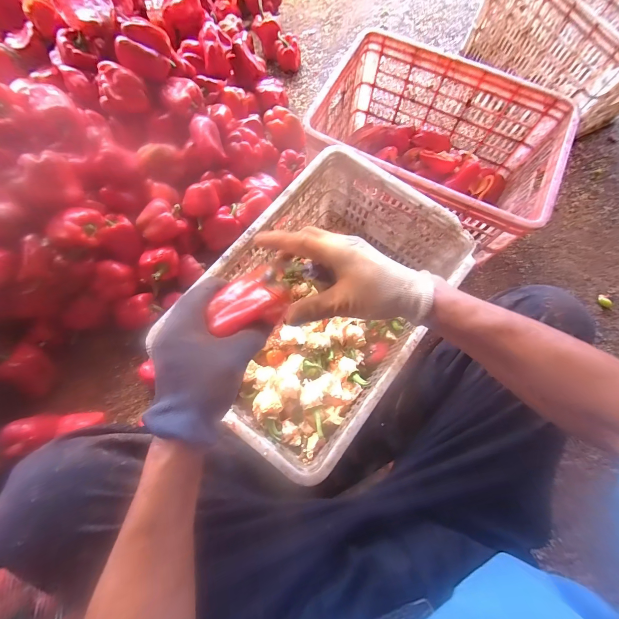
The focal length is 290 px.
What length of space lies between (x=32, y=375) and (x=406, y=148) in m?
1.066

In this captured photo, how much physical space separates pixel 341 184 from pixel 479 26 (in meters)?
0.718

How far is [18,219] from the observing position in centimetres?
56.8

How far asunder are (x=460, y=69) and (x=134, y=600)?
3.135 feet

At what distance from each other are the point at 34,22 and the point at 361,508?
3.921 feet

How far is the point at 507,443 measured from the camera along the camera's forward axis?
0.372m

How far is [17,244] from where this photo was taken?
577mm

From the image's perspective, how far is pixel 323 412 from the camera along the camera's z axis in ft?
1.713

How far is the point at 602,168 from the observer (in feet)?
2.608

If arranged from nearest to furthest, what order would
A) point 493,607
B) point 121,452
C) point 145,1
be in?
point 493,607, point 121,452, point 145,1

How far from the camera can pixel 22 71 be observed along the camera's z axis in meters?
0.698

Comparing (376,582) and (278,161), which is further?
(278,161)

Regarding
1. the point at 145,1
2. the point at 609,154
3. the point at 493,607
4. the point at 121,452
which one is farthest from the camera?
the point at 145,1

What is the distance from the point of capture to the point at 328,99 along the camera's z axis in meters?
0.612

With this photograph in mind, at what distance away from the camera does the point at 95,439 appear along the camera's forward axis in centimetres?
29.5

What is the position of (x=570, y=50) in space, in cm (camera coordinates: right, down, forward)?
(60.9, -60.4, 67.5)

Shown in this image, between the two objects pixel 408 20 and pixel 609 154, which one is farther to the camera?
pixel 408 20

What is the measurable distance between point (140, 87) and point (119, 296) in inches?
19.33

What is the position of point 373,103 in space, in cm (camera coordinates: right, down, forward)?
(17.1, -55.2, 77.6)

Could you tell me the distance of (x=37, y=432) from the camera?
64.1 centimetres

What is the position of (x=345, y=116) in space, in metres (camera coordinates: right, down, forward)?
(0.095, -0.510, 0.766)

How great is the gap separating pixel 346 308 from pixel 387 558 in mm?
300

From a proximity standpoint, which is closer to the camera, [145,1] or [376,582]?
[376,582]
